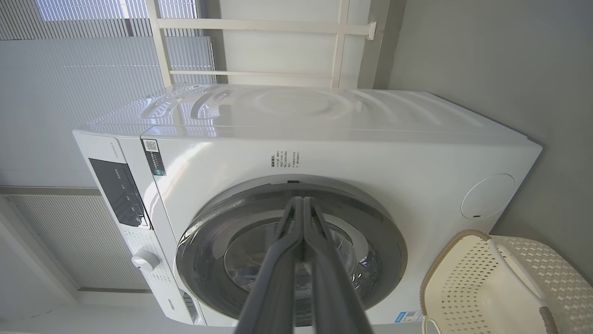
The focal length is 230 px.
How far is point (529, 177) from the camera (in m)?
0.40
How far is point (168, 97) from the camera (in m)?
0.54
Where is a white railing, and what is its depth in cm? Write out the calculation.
Pixel: (340, 28)
Edge pixels: (154, 43), (343, 43)
Span in the image = 343 - 154 = 189 px
True span ~ 78.7 cm
Distance from the camera = focal length * true span / span in the image = 230 * 78.7 / 189 = 95.8 cm
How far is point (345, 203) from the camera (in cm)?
35.0
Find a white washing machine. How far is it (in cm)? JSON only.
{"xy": [202, 156], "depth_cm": 35.8}
